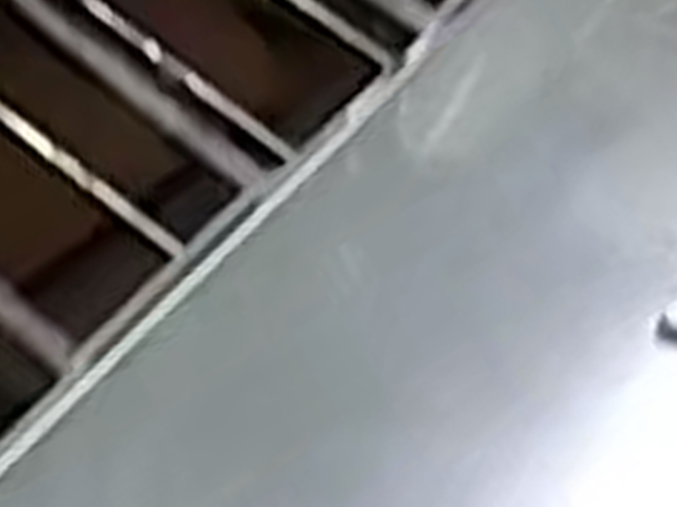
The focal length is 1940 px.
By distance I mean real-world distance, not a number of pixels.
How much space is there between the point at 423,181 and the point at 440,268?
0.087 feet

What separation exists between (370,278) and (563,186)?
0.184 ft

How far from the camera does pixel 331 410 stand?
0.456m

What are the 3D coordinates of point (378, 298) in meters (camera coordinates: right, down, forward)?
(0.010, 0.011, 0.470)

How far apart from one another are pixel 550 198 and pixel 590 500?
84 millimetres

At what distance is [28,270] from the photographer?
0.991 meters

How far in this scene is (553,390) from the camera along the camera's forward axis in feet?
1.493

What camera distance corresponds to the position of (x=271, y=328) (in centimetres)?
46.6

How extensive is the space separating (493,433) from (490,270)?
0.044m

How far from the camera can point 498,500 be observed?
1.451 feet

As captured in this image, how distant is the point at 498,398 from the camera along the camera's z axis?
0.456m

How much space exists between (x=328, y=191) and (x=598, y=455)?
97 millimetres

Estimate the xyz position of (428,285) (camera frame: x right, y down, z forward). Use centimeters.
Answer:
(2.2, 0.8, 47.2)

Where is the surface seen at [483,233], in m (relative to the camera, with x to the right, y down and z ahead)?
(0.036, -0.005, 0.479)

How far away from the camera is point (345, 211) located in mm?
483

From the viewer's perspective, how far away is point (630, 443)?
447mm

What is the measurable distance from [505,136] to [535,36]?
3.2 cm

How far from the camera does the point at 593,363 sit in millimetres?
460
